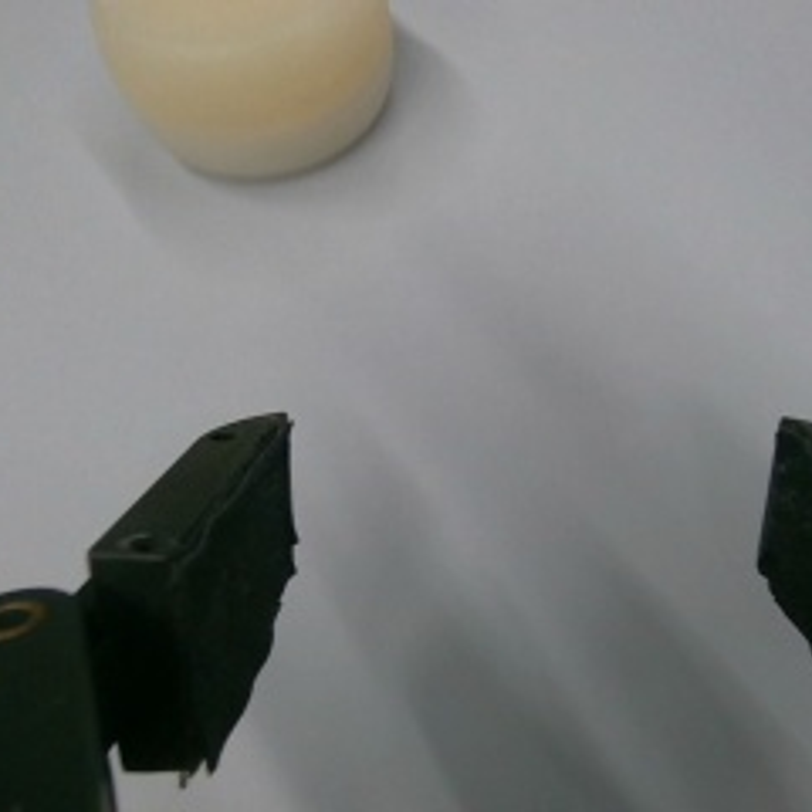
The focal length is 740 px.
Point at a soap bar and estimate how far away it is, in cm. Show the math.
Pixel: (245, 69)
Edges: (120, 89), (387, 89)
Size in the image = 387 - 120 = 267 px
Actual size ≈ 5.8 cm
Distance = focal length · actual size / size in the image = 740 · 5.8 / 267 = 16.1 cm
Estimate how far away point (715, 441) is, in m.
0.14
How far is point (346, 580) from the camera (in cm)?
13.1
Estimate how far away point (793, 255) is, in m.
0.15
